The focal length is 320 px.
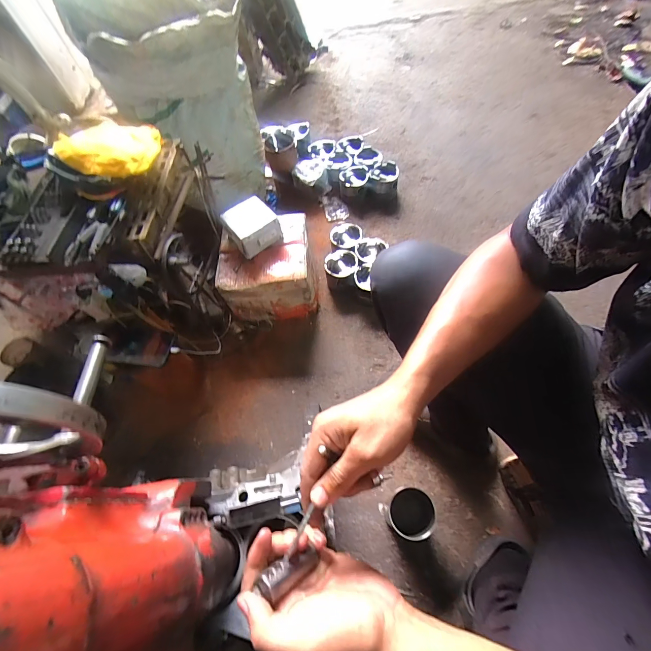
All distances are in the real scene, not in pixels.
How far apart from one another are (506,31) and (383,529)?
6.894ft

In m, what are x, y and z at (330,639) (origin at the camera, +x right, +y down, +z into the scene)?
(0.003, 0.205, 0.207)

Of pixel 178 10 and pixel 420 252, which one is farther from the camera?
pixel 178 10

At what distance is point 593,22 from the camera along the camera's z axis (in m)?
1.459

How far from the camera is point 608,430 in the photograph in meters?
0.308

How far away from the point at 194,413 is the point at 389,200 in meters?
0.863

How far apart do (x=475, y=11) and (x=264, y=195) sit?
1498 mm

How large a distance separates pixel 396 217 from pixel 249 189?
0.498m

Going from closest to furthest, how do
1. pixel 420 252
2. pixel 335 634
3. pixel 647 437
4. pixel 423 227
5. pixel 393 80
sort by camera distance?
pixel 335 634 → pixel 647 437 → pixel 420 252 → pixel 423 227 → pixel 393 80

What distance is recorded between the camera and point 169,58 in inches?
29.78

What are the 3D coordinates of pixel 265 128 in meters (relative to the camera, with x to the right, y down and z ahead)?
(-0.216, -0.719, 1.184)

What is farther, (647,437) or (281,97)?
(281,97)

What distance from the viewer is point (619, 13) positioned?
1464 millimetres

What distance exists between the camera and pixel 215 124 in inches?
36.72

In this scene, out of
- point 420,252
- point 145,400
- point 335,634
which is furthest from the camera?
point 145,400

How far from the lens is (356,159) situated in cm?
108.7

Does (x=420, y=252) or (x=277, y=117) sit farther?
(x=277, y=117)

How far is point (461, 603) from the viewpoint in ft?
1.656

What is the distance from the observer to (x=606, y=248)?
0.249 metres

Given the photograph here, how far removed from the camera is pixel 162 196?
679mm

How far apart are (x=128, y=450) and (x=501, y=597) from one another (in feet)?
2.401

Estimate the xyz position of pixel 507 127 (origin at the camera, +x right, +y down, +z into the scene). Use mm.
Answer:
(687, -745, 1206)

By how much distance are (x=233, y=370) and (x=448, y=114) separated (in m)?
1.281
